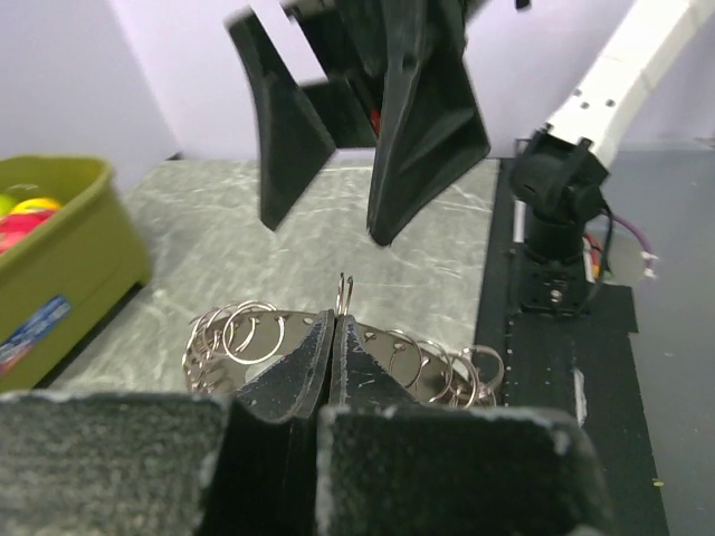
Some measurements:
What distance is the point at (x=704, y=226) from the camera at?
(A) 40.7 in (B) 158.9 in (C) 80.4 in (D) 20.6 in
D
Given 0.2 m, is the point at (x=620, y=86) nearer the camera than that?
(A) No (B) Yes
A
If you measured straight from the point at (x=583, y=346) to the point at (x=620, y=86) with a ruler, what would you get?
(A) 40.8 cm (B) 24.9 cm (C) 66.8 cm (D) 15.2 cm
B
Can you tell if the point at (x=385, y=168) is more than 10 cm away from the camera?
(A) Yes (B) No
A
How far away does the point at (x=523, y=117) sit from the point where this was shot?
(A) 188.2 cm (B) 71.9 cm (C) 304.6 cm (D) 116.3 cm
B
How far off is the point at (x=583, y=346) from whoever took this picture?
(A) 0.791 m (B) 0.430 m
B
